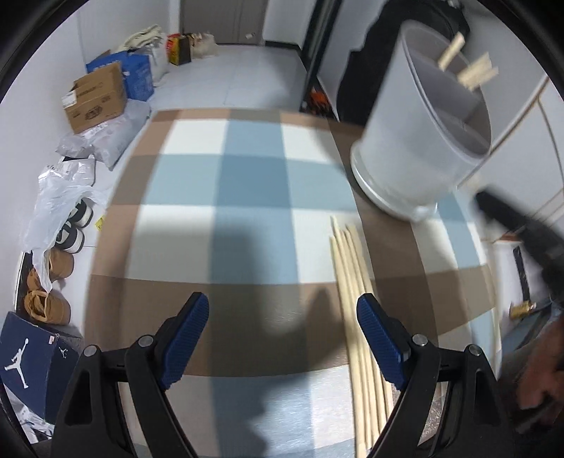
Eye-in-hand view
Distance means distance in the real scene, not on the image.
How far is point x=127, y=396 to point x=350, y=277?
186 mm
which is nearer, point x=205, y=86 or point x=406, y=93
point x=406, y=93
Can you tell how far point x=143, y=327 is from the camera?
114 mm
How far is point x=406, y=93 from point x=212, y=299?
196 mm
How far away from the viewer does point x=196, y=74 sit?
1038 mm
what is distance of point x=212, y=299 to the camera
134 mm
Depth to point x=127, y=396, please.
89 mm
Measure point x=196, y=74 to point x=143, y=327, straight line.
1550 mm
